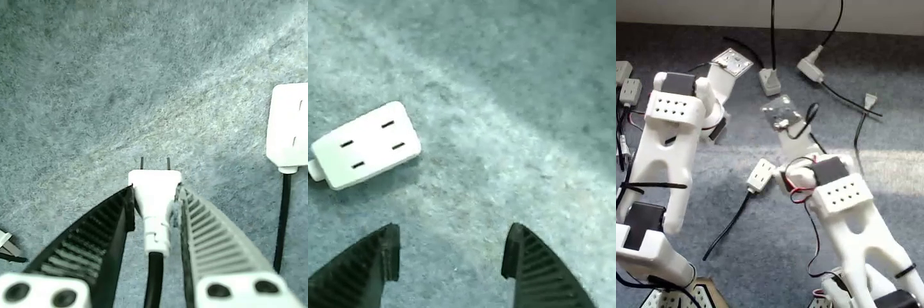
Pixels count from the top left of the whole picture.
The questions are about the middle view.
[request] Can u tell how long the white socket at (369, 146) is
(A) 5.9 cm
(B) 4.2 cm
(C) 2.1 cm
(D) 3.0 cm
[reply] A
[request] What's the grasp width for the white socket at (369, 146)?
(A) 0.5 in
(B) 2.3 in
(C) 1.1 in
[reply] C
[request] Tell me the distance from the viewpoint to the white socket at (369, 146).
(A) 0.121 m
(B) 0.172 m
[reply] B
